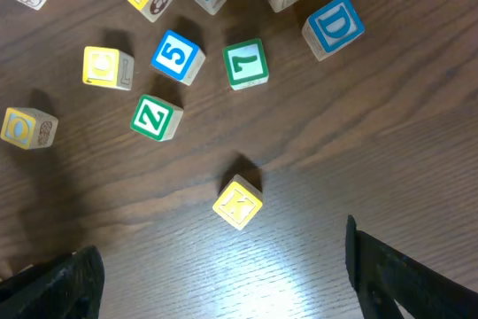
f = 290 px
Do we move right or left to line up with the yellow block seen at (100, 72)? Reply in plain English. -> With respect to the fingers, the yellow block seen at (100, 72) is located on the left.
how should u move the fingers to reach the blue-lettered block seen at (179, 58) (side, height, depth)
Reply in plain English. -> My fingers reach the blue-lettered block seen at (179, 58) once I move 0.030 m left, 0.049 m up and 0.164 m forward.
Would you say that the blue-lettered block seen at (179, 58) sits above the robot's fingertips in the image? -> Yes.
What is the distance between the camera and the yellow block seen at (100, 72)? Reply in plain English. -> By my estimate, the yellow block seen at (100, 72) is 0.233 m from the camera.
